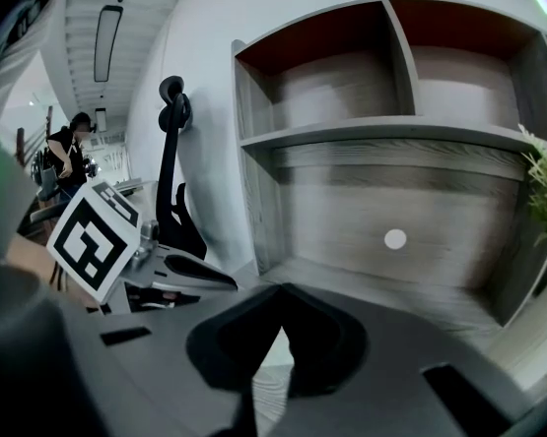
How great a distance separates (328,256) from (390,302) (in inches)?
7.72

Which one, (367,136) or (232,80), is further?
(232,80)

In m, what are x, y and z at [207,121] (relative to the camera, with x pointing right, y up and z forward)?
(-0.277, 0.399, 0.520)

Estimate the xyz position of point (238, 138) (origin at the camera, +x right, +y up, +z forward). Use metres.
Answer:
(-0.075, 0.166, 0.281)

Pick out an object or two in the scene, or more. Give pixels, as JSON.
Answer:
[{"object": "person", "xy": [63, 154]}]

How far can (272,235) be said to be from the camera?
424 millimetres

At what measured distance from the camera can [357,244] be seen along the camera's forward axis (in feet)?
1.116

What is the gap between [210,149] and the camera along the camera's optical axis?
1.826 feet

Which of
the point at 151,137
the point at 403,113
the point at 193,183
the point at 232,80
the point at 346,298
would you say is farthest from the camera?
the point at 151,137

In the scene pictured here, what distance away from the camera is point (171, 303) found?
0.395 feet

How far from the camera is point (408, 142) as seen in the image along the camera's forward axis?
0.641ft

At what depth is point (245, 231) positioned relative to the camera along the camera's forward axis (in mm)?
579

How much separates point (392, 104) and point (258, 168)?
32.4 centimetres

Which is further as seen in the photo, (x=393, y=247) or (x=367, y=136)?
(x=393, y=247)

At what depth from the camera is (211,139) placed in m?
0.536

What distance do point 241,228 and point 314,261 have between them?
0.308 metres

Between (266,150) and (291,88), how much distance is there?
178mm

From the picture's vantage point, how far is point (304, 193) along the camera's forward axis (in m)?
0.383
